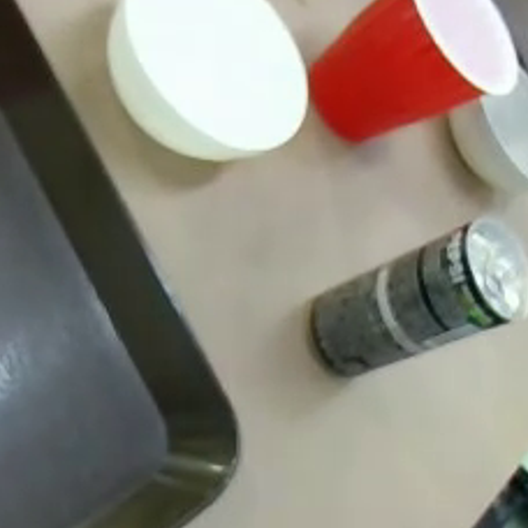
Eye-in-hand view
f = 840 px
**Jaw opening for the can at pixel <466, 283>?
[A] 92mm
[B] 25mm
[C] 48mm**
[C]

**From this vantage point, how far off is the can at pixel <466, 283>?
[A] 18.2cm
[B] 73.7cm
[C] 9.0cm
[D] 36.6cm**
[D]

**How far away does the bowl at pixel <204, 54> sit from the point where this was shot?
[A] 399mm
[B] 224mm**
[A]

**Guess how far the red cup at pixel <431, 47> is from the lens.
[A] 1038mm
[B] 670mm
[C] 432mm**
[C]

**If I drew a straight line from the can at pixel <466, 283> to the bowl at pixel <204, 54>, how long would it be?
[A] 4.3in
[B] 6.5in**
[B]

